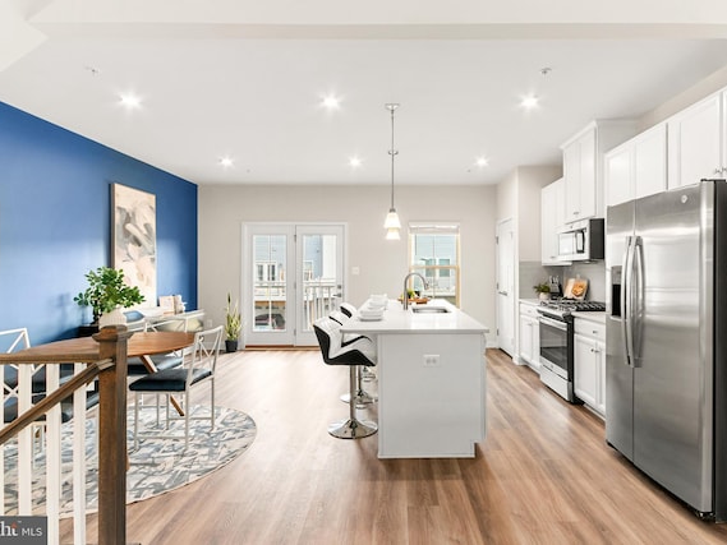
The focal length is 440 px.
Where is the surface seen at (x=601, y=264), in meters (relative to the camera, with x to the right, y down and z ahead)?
(2.53, -0.08, 4.71)

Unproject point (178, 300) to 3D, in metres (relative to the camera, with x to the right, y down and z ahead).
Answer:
(-2.60, 0.39, 6.26)

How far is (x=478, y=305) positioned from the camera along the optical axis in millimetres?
7138

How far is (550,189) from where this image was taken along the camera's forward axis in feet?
17.8

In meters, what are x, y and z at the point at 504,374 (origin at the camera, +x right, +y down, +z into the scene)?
(1.67, 1.22, 5.28)

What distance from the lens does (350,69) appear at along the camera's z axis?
3.05 m

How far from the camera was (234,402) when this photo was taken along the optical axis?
14.1 feet

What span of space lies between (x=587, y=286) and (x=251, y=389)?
387 cm

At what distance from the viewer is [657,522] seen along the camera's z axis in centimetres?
222

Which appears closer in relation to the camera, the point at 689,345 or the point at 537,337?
the point at 689,345

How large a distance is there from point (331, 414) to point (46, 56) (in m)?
3.34

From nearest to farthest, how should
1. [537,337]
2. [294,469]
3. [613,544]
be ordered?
[613,544], [294,469], [537,337]

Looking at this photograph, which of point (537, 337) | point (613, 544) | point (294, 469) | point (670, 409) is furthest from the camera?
point (537, 337)

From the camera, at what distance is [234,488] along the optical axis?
103 inches

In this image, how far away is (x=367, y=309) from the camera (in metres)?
3.52

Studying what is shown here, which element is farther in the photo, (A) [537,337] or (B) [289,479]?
(A) [537,337]

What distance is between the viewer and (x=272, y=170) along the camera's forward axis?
241 inches

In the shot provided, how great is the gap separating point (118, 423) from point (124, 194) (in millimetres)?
4107

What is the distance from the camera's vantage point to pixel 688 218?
230cm

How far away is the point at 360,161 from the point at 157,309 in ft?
10.6

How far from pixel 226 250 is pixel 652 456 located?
6.24m

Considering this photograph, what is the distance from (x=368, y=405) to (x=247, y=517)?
1955 millimetres

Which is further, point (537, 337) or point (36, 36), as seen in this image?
point (537, 337)
